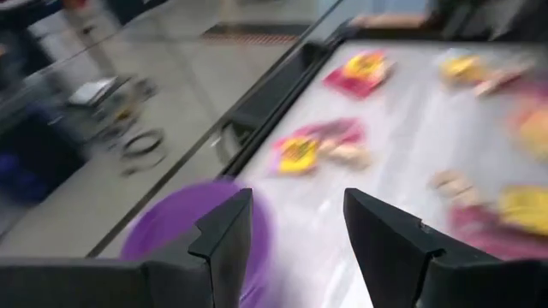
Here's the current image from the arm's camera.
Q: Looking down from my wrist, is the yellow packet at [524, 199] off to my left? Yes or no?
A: No
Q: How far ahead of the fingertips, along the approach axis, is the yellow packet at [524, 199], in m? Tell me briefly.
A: Approximately 0.185 m.
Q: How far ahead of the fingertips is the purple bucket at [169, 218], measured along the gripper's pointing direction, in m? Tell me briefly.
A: 0.160 m.
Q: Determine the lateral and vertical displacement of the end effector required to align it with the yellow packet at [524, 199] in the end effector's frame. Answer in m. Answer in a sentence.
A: In the tool frame, pointing the fingers straight at the yellow packet at [524, 199] calls for a shift of 0.275 m to the right and 0.099 m down.
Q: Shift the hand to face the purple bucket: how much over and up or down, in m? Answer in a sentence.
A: Go 0.125 m to the left and 0.109 m down.
